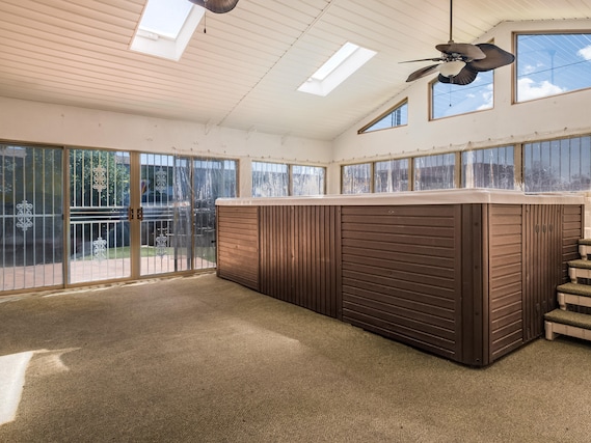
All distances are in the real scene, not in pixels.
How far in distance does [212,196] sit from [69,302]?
265cm

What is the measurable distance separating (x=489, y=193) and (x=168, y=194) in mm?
4663

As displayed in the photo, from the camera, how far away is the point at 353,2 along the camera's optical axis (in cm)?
404

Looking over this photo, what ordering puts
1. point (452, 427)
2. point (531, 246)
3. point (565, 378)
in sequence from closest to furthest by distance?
point (452, 427)
point (565, 378)
point (531, 246)

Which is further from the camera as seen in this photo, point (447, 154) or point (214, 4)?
point (447, 154)

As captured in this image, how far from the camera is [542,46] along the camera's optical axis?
472 cm

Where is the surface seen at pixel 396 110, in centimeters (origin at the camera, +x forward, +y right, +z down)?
(647, 181, -199)

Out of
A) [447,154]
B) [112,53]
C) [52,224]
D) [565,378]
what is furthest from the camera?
[447,154]

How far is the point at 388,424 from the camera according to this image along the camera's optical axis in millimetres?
1733

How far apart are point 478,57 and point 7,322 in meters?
4.97

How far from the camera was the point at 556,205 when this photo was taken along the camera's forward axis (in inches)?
122

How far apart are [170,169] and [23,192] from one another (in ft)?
6.23

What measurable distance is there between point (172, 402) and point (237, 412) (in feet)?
1.25

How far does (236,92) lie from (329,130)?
7.86ft

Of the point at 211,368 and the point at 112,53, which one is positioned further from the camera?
the point at 112,53

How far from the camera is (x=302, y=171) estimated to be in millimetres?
7300

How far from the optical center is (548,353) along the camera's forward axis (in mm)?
2596

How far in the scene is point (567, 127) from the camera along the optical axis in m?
4.42

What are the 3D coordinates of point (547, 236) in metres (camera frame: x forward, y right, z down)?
(2.98, 2.09, 0.12)

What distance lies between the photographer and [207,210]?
6000 millimetres

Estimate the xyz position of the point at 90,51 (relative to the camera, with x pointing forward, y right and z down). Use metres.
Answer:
(3.88, -2.19, -1.82)

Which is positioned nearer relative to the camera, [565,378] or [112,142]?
[565,378]

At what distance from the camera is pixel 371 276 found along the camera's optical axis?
3.01m
